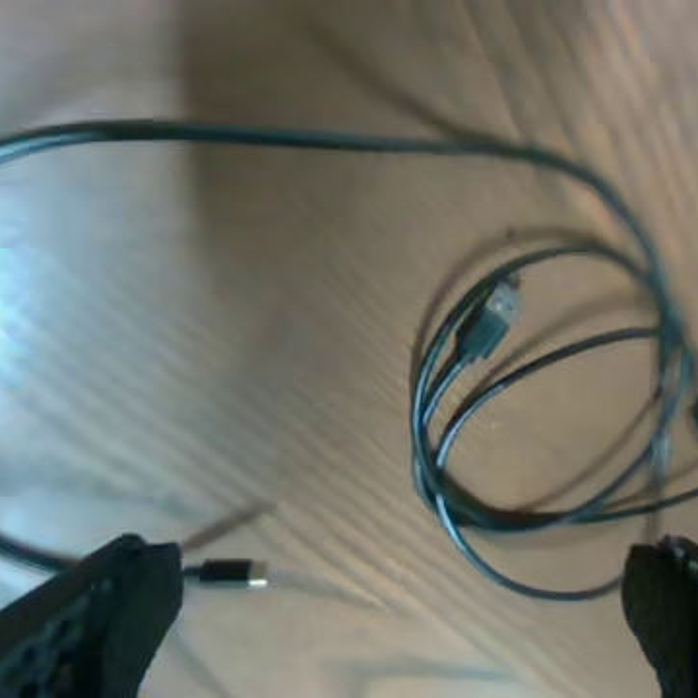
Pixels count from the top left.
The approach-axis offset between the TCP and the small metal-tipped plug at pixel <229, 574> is 5in.
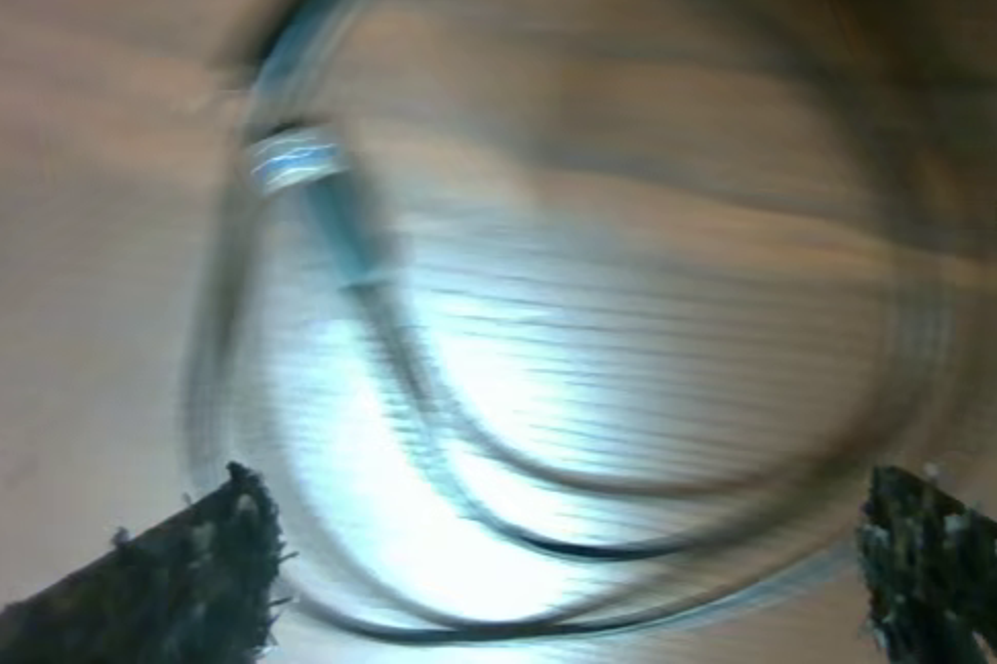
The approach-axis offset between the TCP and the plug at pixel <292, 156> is 3in.
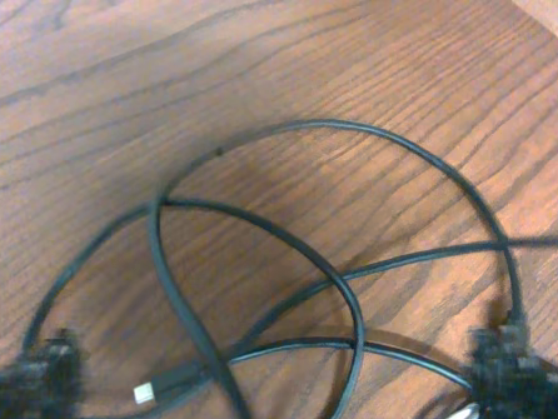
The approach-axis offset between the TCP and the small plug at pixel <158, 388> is 2in.
